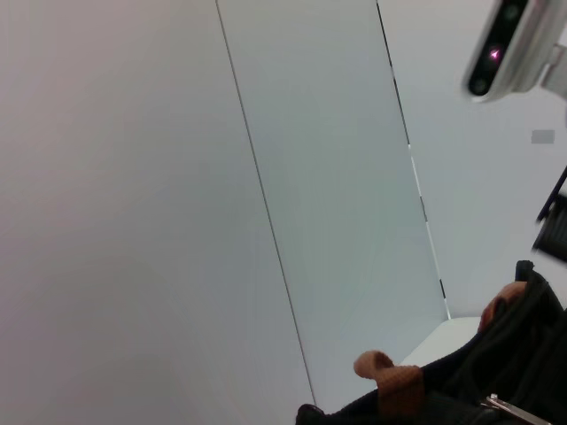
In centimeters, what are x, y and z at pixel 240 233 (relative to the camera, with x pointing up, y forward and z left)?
(-1.8, 51.6, 3.6)

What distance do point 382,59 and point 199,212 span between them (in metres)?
0.515

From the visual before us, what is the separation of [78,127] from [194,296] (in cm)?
16.3

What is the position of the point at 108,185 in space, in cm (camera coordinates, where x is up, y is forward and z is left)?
(2.2, 40.6, 12.7)

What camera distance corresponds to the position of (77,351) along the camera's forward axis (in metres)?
0.364

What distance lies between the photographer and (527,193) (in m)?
0.824

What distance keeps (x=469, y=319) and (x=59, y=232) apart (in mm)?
715

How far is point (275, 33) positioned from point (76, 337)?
415 mm

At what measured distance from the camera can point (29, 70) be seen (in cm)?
37.2

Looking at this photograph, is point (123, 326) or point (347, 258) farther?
point (347, 258)

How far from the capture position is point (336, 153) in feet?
2.286

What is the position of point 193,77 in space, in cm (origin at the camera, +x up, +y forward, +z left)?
(12.8, 50.3, 7.8)

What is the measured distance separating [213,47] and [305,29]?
0.623 ft

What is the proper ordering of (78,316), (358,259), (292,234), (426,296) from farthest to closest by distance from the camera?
(426,296) → (358,259) → (292,234) → (78,316)

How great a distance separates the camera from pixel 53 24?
393 millimetres

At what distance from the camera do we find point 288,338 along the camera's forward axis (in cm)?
54.7

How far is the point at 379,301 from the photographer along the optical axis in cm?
72.3

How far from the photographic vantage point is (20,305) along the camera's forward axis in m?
0.341

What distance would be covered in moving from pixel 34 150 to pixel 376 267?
487 mm

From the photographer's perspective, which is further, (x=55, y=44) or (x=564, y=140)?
(x=564, y=140)

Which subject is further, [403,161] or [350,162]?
[403,161]

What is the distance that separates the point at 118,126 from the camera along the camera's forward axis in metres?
0.423

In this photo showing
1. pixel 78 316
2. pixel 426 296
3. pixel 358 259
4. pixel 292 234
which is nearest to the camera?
pixel 78 316
